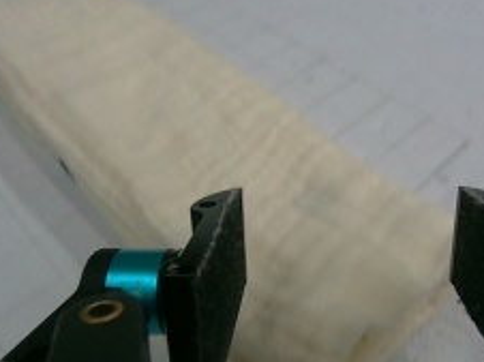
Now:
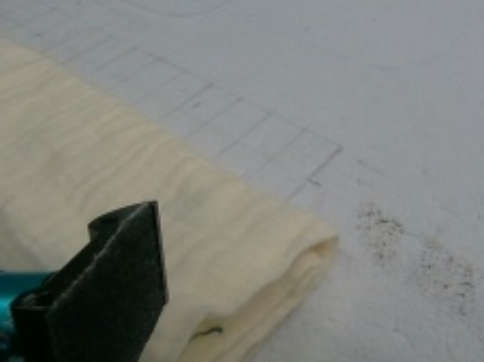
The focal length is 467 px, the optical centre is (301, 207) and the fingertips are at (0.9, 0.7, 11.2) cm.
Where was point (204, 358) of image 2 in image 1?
out of view
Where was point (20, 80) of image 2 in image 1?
[136, 36]
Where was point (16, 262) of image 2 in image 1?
[139, 238]
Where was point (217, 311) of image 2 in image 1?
[376, 326]
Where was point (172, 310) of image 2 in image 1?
[327, 321]
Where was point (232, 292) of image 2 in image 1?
[387, 304]
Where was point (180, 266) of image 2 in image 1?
[325, 271]
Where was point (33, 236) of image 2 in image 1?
[164, 217]
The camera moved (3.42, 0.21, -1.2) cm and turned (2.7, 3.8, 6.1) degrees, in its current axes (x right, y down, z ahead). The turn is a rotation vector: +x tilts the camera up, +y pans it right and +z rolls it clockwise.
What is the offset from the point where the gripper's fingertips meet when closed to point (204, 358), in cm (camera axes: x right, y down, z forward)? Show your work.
Same point in image 1: out of view, so can't triangulate
Depth ≈ 12.6 cm
Right of the camera = (x - centre x) · depth / focal length = (204 - 301) · 12.6 / 467 = -2.6 cm
Down from the camera = (y - centre y) · depth / focal length = (358 - 207) · 12.6 / 467 = 4.1 cm
Offset = (right, down, depth) - fingertips = (-2.6, 4.1, 12.6) - (0.9, 0.7, 11.2) = (-3.5, 3.4, 1.4) cm
Between the fingers? no
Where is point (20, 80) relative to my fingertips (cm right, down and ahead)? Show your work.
Same point in image 1: (136, 36)
Lens distortion: small
Corrected for the turn = (136, 36) rotated by (-2.7, -3.8, -6.1) degrees = (87, 76)
Parallax in x = 87 - 20 = 67 px
Pixels from centre = 87 - 301 = -214 px
Depth = (focal length · move right - pixels from centre · move ahead) / parallax = (467 · 3.42 - (-214) · (-1.2)) / 67 = (1597.14 - 256.8) / 67 = 1340.34 / 67 = 20.0 cm
Right of the camera ≈ -12.2 cm
Down from the camera ≈ -5.5 cm
Offset = (right, down, depth) - fingertips = (-12.2, -5.5, 20.0) - (0.9, 0.7, 11.2) = (-13.1, -6.2, 8.8) cm
Between the fingers? no
